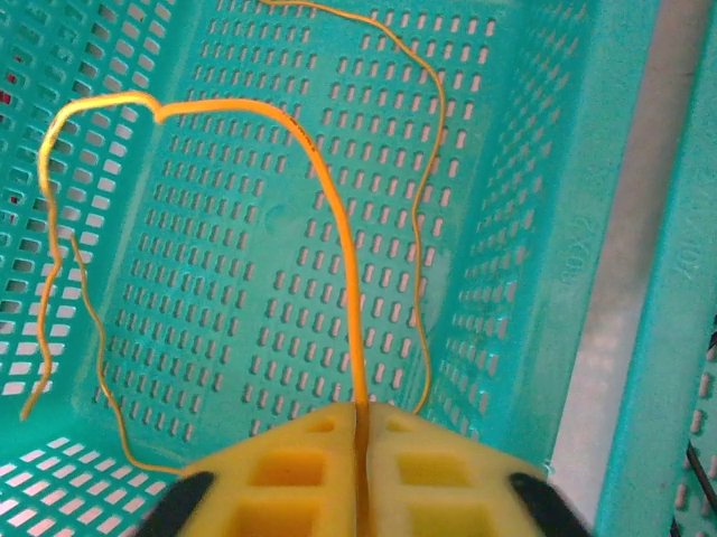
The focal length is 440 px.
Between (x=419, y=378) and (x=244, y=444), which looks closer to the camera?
(x=244, y=444)

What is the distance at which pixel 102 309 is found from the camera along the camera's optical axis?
250 millimetres

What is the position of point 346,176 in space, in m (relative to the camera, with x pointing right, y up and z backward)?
(-0.005, 0.048, -0.230)

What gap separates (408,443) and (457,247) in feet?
0.476

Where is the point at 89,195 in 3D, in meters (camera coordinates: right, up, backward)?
(-0.147, 0.040, -0.240)

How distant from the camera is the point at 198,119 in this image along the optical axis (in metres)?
0.253

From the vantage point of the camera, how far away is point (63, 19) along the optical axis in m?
0.212

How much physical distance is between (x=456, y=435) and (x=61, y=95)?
0.808 feet

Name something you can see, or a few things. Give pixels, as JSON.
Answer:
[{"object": "yellow-tan cable", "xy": [347, 242]}]

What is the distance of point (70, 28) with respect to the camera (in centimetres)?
21.5

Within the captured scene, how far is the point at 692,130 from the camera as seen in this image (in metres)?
0.099

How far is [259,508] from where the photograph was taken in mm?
60

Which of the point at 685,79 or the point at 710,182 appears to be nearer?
the point at 710,182

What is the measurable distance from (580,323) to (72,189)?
0.814 ft

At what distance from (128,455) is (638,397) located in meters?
0.236

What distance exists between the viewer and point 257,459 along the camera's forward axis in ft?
0.227

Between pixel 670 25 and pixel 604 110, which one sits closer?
pixel 604 110

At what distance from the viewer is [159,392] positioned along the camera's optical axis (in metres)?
0.237
